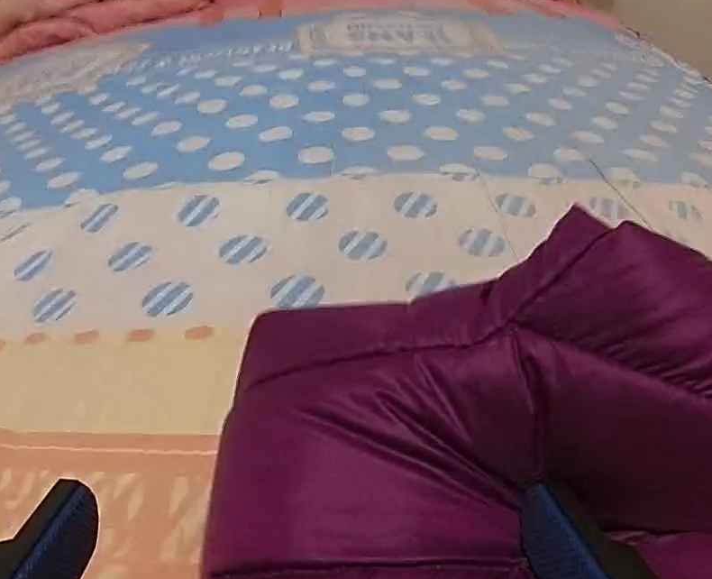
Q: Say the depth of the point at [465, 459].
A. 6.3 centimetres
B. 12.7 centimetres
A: B
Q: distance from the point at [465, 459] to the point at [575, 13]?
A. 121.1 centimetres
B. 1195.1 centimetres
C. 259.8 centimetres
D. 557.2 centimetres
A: A
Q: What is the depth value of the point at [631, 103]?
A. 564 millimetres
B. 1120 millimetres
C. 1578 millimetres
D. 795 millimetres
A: A
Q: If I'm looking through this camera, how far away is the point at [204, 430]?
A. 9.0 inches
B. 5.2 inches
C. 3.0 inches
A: A
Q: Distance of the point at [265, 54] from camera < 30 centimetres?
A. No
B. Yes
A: A
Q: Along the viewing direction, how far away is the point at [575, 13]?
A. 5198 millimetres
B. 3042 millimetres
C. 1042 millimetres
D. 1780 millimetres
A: C
